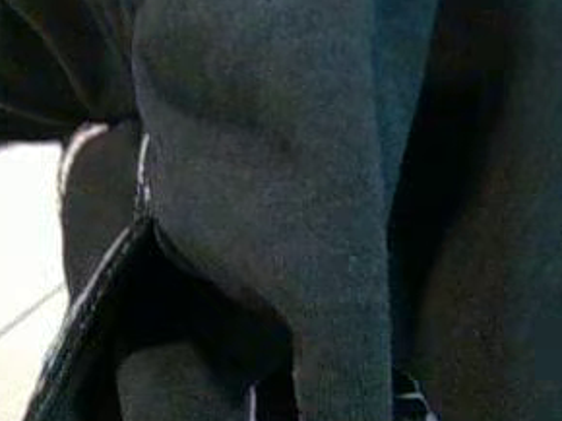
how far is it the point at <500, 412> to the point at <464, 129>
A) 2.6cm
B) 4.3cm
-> B
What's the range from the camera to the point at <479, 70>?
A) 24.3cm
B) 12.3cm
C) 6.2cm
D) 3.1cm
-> B
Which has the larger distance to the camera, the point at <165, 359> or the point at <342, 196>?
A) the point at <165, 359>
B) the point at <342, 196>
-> A
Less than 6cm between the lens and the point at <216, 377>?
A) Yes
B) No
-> B
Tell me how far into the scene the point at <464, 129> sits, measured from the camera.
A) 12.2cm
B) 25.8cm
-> A
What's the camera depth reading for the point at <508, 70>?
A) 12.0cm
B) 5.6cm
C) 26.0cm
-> A
